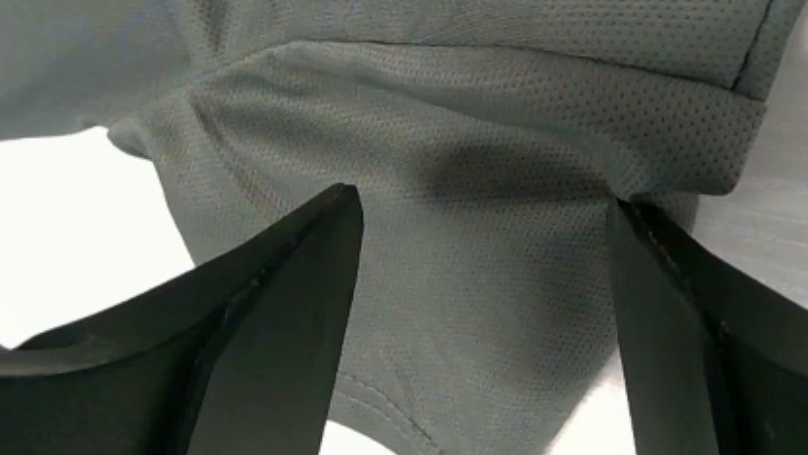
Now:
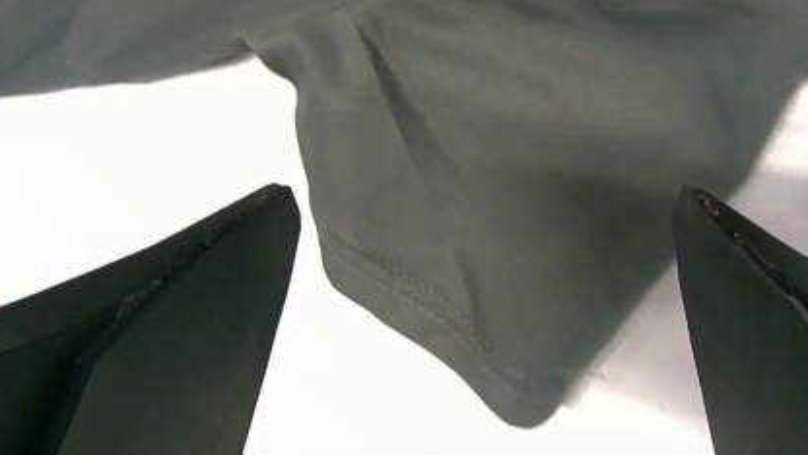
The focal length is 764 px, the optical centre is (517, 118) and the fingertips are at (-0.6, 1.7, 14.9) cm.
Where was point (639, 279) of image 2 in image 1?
[579, 370]
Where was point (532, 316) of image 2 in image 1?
[470, 412]
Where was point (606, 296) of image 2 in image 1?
[547, 387]
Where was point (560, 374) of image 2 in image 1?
out of view
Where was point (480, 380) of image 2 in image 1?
out of view
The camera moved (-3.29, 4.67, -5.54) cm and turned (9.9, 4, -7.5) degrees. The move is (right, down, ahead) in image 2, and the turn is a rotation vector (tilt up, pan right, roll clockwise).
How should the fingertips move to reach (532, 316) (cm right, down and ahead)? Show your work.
In image 1: (470, 412)
Lens distortion: small
Without the rotation = (470, 412) rotated by (-9.9, -4, 7.5) degrees = (359, 566)
Shift in y = 566 - 316 = 250 px
Pixels from centre = 566 - 118 = 448 px
Depth = (focal length * move down - pixels from centre * move ahead) / shift = (764 * 4.67 - 448 * (-5.54)) / 250 = (3567.88 - (-2481.92)) / 250 = 6049.8 / 250 = 24.2 cm
Right of the camera = (x - centre x) * depth / focal length = (532 - 517) * 24.2 / 764 = 0.5 cm
Down from the camera = (y - centre y) * depth / focal length = (316 - 118) * 24.2 / 764 = 6.3 cm
From the fingertips = (right, down, depth) - fingertips = (0.5, 6.3, 24.2) - (-0.6, 1.7, 14.9) = (1.1, 4.6, 9.3) cm
Between the fingers? no
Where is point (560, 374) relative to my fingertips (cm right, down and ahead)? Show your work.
In image 1: out of view, so can't triangulate
Estimated depth: about 23.8 cm
Right of the camera = (x - centre x) * depth / focal length = (560 - 517) * 23.8 / 764 = 1.3 cm
Down from the camera = (y - centre y) * depth / focal length = (374 - 118) * 23.8 / 764 = 8.0 cm
From the fingertips = (right, down, depth) - fingertips = (1.3, 8.0, 23.8) - (-0.6, 1.7, 14.9) = (1.9, 6.3, 8.9) cm
Between the fingers? no
